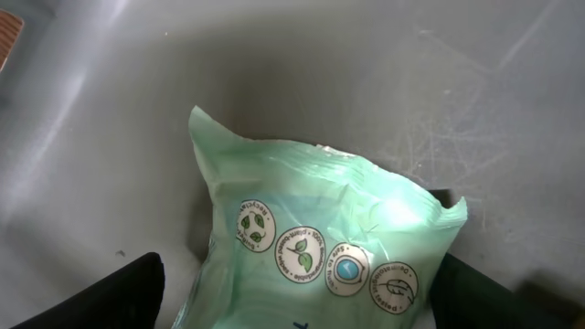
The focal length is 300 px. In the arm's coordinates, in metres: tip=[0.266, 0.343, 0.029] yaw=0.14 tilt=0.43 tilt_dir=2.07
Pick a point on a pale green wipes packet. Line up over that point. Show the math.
Pale green wipes packet: pixel (319, 238)
Spot straight below the gripper: (291, 270)
Offset right in the picture ≈ 0.009 m
Offset up in the picture ≈ 0.013 m
Picture right, in the arm's axes = (cos(yaw), sin(yaw)) = (cos(0.14), sin(0.14)) = (0.990, 0.140)
Picture up, in the arm's axes = (-sin(yaw), cos(yaw)) = (-0.140, 0.990)
Move = offset right · picture right + offset up · picture up = 0.009 · (0.990, 0.140) + 0.013 · (-0.140, 0.990) = (0.007, 0.014) m
New position = tip + move = (0.266, 0.343) + (0.007, 0.014) = (0.273, 0.357) m
Length of the move = √(0.007² + 0.014²) = 0.016 m
Lined up to begin with (within 0.02 m)? 0.016 < 0.02, so yes
